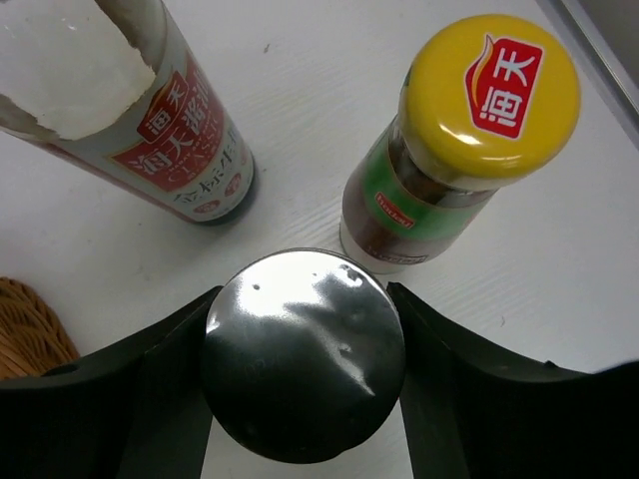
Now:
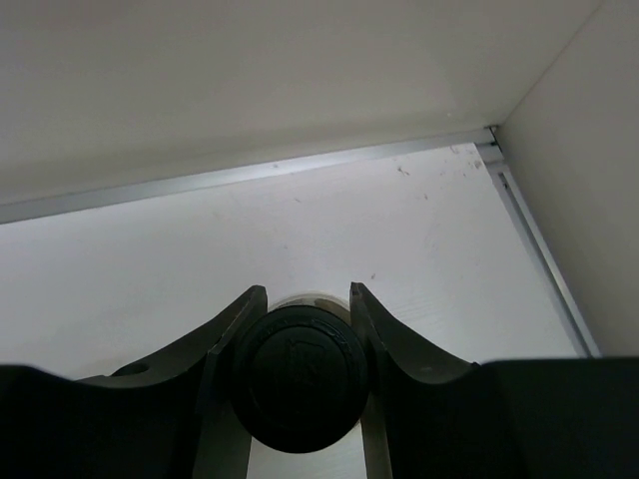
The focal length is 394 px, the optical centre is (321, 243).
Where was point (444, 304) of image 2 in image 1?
[382, 59]
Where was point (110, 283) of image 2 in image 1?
out of view
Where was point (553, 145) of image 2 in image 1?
out of view
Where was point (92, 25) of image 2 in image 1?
out of view
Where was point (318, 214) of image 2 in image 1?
out of view
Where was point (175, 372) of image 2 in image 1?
on the gripper
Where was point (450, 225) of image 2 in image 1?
out of view
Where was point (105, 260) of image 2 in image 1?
out of view
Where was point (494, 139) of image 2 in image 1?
out of view
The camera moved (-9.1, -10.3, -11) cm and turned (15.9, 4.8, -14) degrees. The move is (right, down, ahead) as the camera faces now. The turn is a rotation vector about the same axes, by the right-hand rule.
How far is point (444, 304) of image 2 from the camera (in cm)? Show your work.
Same point in image 1: (382, 59)
Lens distortion: small
Corrected for the turn = (382, 59) rotated by (-15.9, -4.8, 14) degrees = (371, 194)
Disparity in y = 194 - 304 = -110 px
Pixels from centre = 194 - 243 = -49 px
Depth = (focal length · move down - pixels from centre · move ahead) / disparity = (394 · (-10.3) - (-49) · (-11)) / (-110) = (-4058.2 - 539) / (-110) = -4597.2 / (-110) = 41.8 cm
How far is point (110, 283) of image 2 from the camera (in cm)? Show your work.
Same point in image 1: out of view, so can't triangulate
Estimated depth ≈ 37.8 cm
